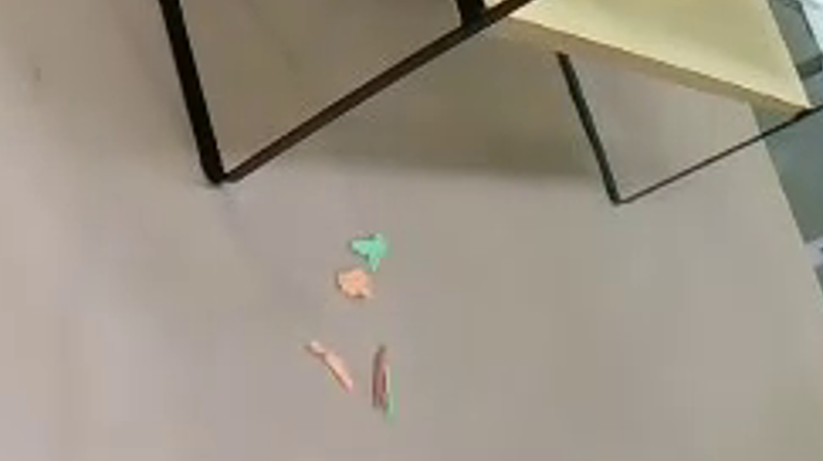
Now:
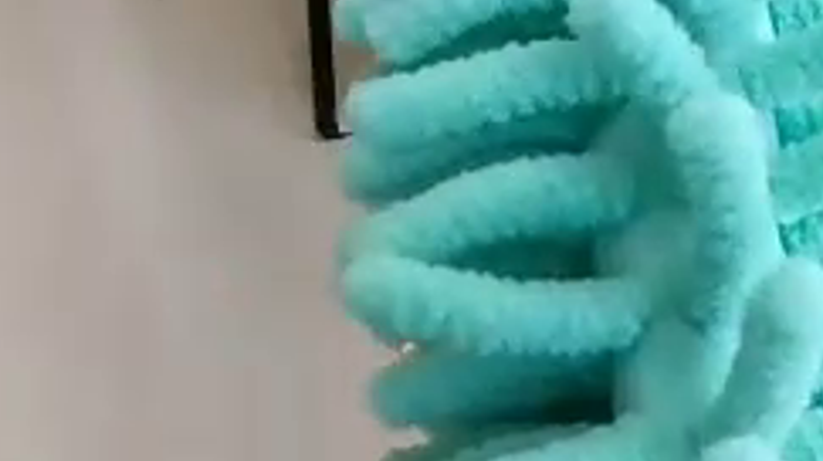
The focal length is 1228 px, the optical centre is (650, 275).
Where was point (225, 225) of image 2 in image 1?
[131, 260]
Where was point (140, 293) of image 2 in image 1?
[60, 319]
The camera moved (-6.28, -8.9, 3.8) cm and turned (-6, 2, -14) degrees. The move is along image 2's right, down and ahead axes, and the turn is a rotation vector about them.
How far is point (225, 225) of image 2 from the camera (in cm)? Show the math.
In image 1: (131, 260)
Lens distortion: too large to triangulate
Depth ≈ 41.9 cm
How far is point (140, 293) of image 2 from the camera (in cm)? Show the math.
In image 1: (60, 319)
Lens distortion: too large to triangulate
Depth ≈ 37.7 cm
